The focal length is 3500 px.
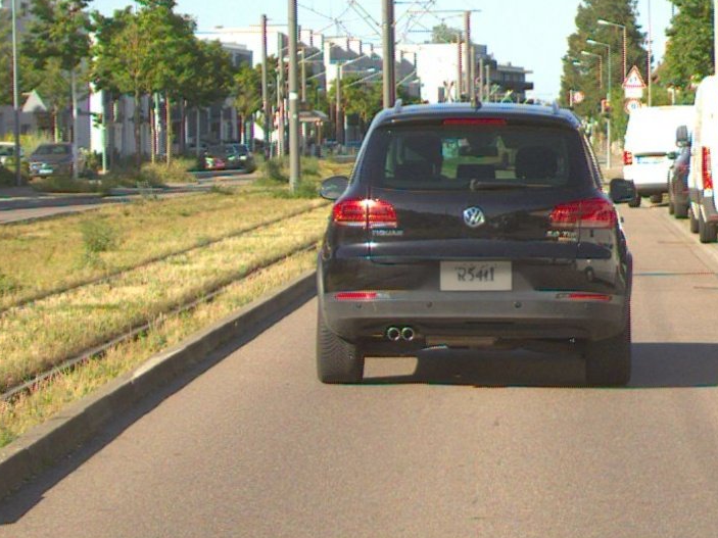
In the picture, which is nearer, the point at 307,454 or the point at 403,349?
the point at 307,454

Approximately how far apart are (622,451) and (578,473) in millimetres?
1123

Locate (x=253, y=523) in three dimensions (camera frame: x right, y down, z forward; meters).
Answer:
(-0.40, 0.96, 13.40)

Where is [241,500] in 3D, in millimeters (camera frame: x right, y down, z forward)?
(-472, 928, 14176)

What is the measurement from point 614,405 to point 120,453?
3.61 meters

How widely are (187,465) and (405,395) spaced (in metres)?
4.10

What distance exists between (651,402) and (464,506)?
5426 mm

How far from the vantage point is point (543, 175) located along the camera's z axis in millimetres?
19440

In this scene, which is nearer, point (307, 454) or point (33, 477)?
point (33, 477)

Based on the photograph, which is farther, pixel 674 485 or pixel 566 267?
pixel 566 267

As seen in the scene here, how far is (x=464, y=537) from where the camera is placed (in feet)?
42.3

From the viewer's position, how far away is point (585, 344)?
65.7ft

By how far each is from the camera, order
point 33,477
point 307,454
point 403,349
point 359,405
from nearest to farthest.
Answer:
1. point 33,477
2. point 307,454
3. point 359,405
4. point 403,349

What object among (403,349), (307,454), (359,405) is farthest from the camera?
(403,349)

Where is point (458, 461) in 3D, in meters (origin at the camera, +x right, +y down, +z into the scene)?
(0.44, 0.86, 15.66)

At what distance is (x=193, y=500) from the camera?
14.2 meters

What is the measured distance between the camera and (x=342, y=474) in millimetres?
15214

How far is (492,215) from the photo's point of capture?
19.3m

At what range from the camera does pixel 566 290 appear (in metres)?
19.4

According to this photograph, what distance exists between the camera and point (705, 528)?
13.1 m

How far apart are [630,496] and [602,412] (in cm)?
415

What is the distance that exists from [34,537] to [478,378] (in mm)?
8240

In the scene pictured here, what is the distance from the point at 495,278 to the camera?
19.5m
